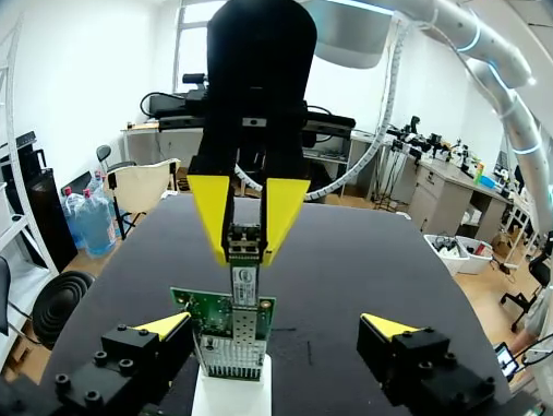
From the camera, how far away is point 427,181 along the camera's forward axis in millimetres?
1643

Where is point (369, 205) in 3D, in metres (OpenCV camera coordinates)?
(1.083, -0.043, 2.539)

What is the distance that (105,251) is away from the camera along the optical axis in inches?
53.51

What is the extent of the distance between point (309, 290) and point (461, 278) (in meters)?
1.986

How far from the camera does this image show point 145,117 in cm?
261.5

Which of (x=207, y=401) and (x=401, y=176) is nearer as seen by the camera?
(x=207, y=401)

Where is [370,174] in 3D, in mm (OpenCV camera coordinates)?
(1164, -442, 2681)

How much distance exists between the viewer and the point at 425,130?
8.150 feet

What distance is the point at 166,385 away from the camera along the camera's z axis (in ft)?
0.207

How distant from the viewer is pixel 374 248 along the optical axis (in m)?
0.444

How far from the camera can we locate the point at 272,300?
0.441 feet

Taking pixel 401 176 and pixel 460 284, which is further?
pixel 401 176

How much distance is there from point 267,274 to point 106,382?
32.4 centimetres

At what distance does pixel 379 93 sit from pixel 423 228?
5.930 feet

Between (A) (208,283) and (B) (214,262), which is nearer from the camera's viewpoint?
(A) (208,283)

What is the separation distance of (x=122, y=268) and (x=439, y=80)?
358.7 cm

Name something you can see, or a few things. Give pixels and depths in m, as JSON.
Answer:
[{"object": "card", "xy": [223, 318], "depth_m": 0.137}, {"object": "module", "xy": [243, 256], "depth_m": 0.116}]

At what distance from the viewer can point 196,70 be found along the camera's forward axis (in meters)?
2.574
